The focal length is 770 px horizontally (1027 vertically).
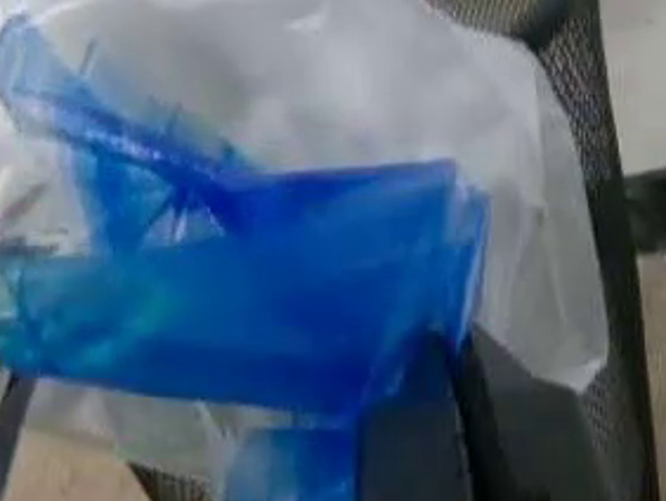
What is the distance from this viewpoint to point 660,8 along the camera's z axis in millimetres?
504

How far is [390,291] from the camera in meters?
0.112

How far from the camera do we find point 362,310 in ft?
0.367

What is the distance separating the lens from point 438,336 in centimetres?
11.3

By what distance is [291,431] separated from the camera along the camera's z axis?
118mm
